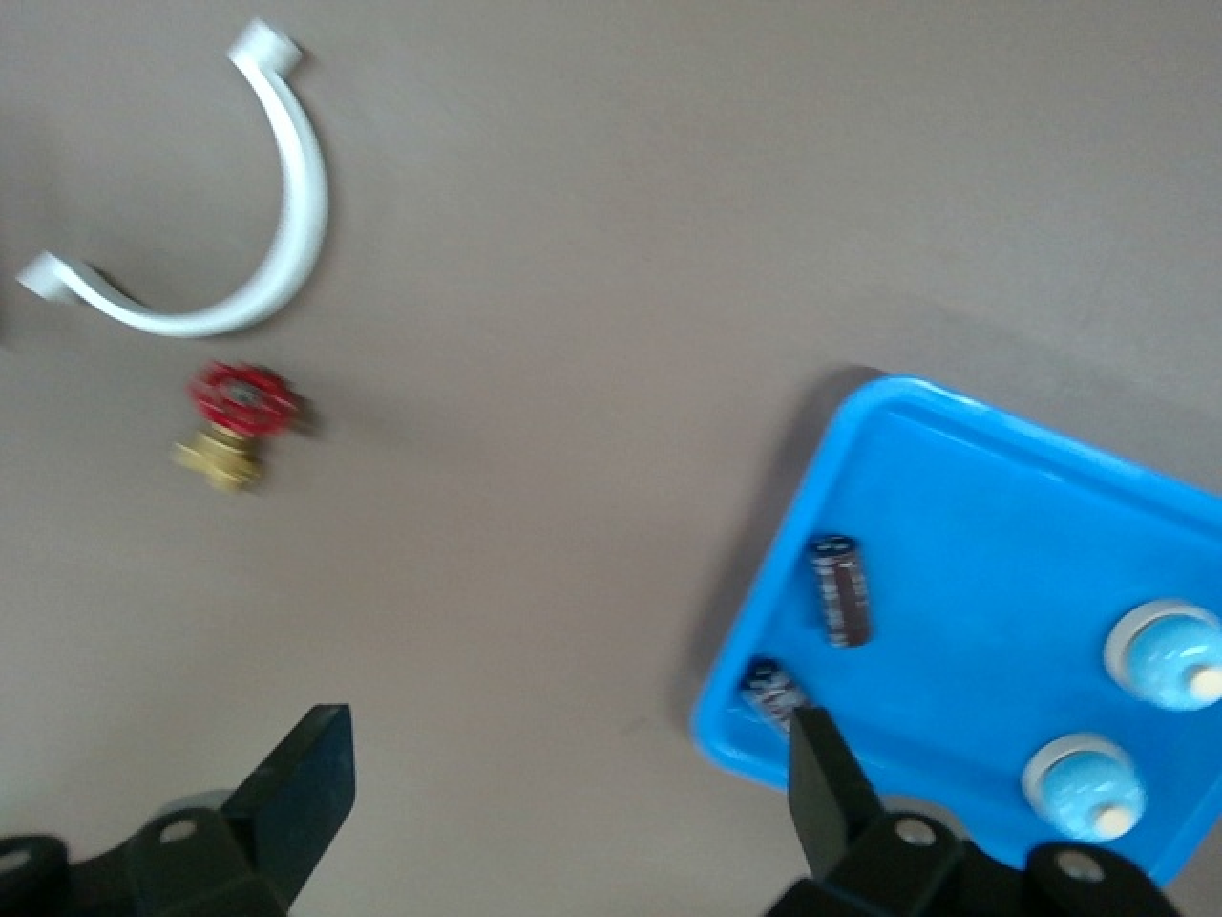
Q1. After a top-bottom mirror of this image, would the blue tray near (1012, 539) sit in the right or left half?
A1. Right

Q2. The capacitor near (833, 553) should sit in the middle of the final image. Trimming is not allowed, only adding canvas: which side, right or left?
A2. Right

Q3. If the blue tray near (1012, 539) must leave the photo by the nearest side, which way does it travel, left or right?
A3. Right

Q4. Which direction should the capacitor be nudged, right or left, to bring it sideways toward the white curved bracket in the picture?
A4. Left

Q5. Is the white curved bracket neither right of the centre nor in the exact middle of the photo?
A5. Yes

